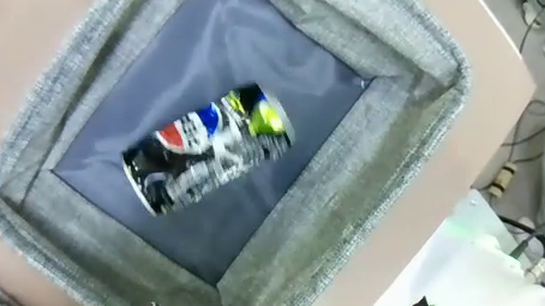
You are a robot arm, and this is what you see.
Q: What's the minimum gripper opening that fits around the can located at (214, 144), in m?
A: Approx. 0.054 m
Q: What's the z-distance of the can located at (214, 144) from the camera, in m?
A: Approx. 0.288 m
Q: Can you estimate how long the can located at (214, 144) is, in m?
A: Approx. 0.116 m
